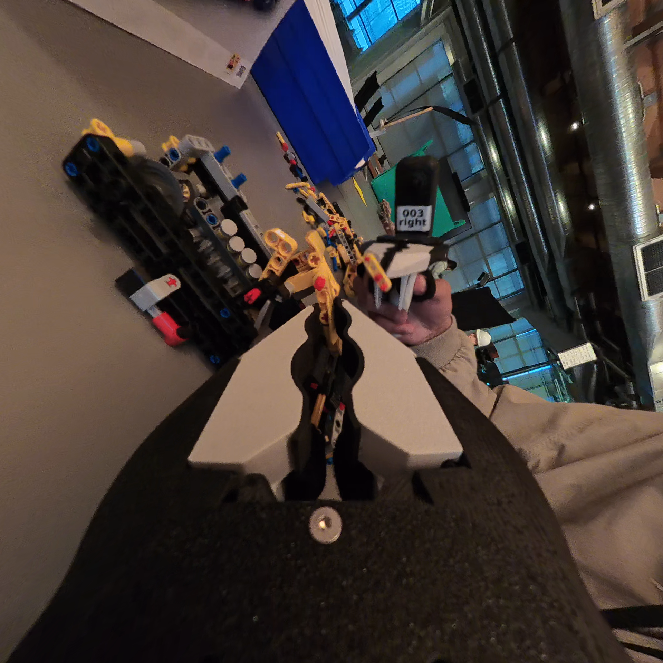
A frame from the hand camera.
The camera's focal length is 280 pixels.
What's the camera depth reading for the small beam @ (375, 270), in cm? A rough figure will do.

20 cm.

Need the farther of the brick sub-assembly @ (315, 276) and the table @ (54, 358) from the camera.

The brick sub-assembly.

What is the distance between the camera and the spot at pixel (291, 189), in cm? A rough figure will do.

36 cm.

